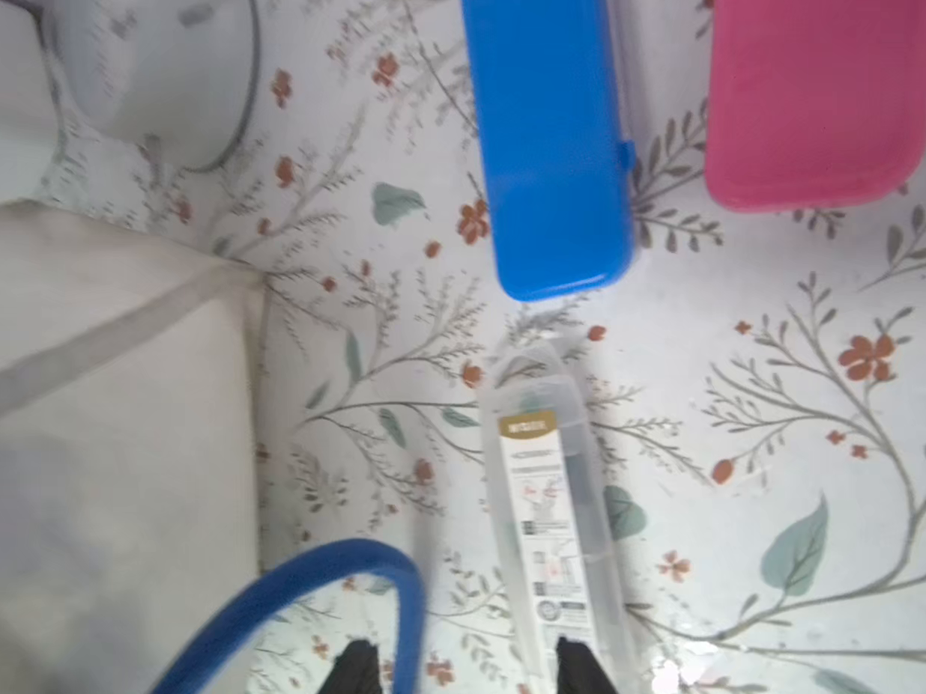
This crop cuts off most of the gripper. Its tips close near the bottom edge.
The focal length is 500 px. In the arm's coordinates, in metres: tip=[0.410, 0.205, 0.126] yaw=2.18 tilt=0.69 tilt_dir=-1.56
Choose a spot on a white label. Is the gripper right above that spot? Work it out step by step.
White label: pixel (548, 509)
Going straight down, the gripper lands at: (641, 510)
Offset right in the image ~ -0.029 m
Offset up in the image ~ -0.001 m
Image right, in the arm's axes = (cos(yaw), sin(yaw)) = (cos(2.18), sin(2.18)) = (-0.572, 0.820)
Image up, in the arm's axes = (-sin(yaw), cos(yaw)) = (-0.820, -0.572)
Move = offset right * image right + offset up * image up = -0.029 * (-0.572, 0.820) + (-0.001) * (-0.820, -0.572) = (0.017, -0.023) m
Goal = tip + move = (0.410, 0.205) + (0.017, -0.023) = (0.427, 0.182) m
Length of the move = sqrt(0.017**2 + (-0.023)**2) = 0.029 m
Lined up (within 0.02 m)? 0.029 >= 0.02, so no
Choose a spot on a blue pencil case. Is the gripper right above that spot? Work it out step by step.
Blue pencil case: pixel (554, 120)
Going straight down, the gripper lands at: (641, 510)
Offset right in the image ~ -0.029 m
Offset up in the image ~ 0.130 m
Image right, in the arm's axes = (cos(yaw), sin(yaw)) = (cos(2.18), sin(2.18)) = (-0.572, 0.820)
Image up, in the arm's axes = (-sin(yaw), cos(yaw)) = (-0.820, -0.572)
Move = offset right * image right + offset up * image up = -0.029 * (-0.572, 0.820) + 0.130 * (-0.820, -0.572) = (-0.090, -0.098) m
Goal = tip + move = (0.410, 0.205) + (-0.090, -0.098) = (0.320, 0.107) m
Length of the move = sqrt((-0.090)**2 + (-0.098)**2) = 0.133 m
Lined up (within 0.02 m)? 0.133 >= 0.02, so no
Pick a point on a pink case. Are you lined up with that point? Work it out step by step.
Pink case: pixel (828, 78)
Going straight down, the gripper lands at: (641, 510)
Offset right in the image ~ 0.049 m
Offset up in the image ~ 0.123 m
Image right, in the arm's axes = (cos(yaw), sin(yaw)) = (cos(2.18), sin(2.18)) = (-0.572, 0.820)
Image up, in the arm's axes = (-sin(yaw), cos(yaw)) = (-0.820, -0.572)
Move = offset right * image right + offset up * image up = 0.049 * (-0.572, 0.820) + 0.123 * (-0.820, -0.572) = (-0.129, -0.030) m
Goal = tip + move = (0.410, 0.205) + (-0.129, -0.030) = (0.281, 0.175) m
Length of the move = sqrt((-0.129)**2 + (-0.030)**2) = 0.132 m
Lined up (within 0.02 m)? 0.132 >= 0.02, so no
